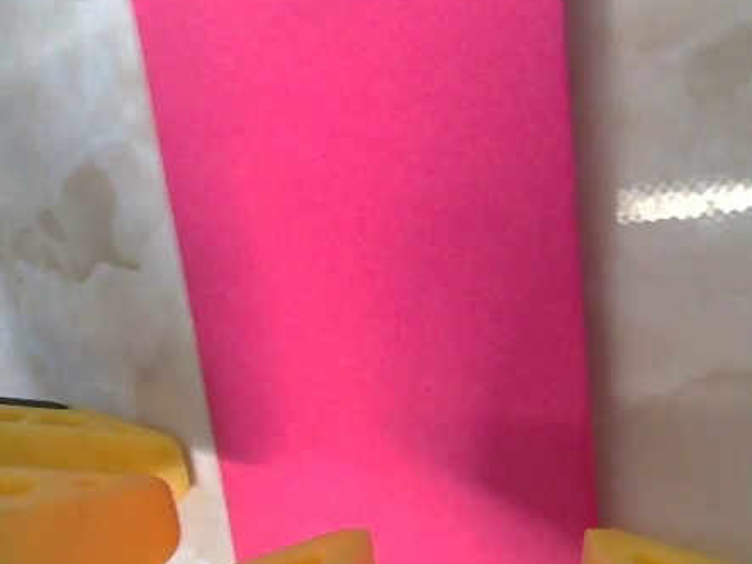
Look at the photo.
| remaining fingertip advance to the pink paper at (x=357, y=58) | 4.3 centimeters |
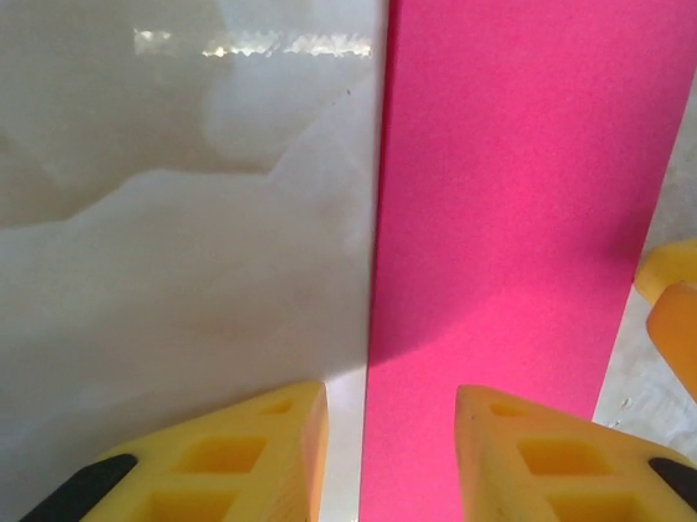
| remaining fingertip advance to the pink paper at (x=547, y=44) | 3.5 centimeters |
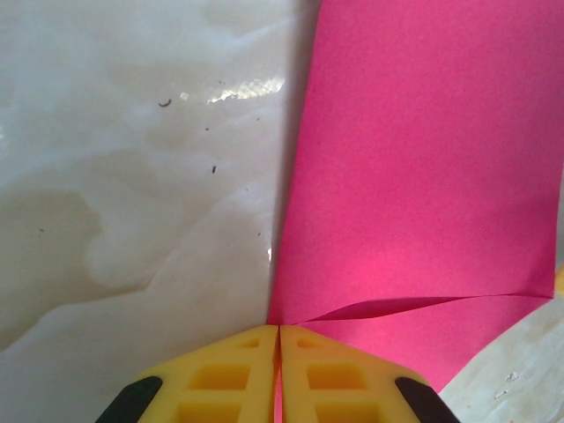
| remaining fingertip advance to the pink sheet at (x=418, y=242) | 2.3 centimeters |
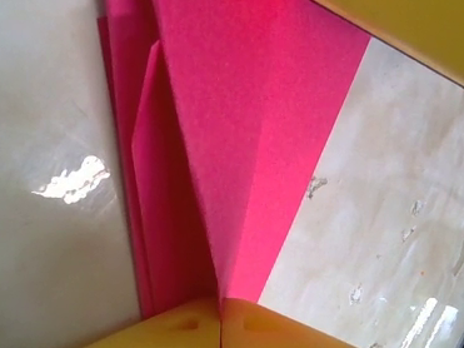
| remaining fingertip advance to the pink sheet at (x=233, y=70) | 0.9 centimeters |
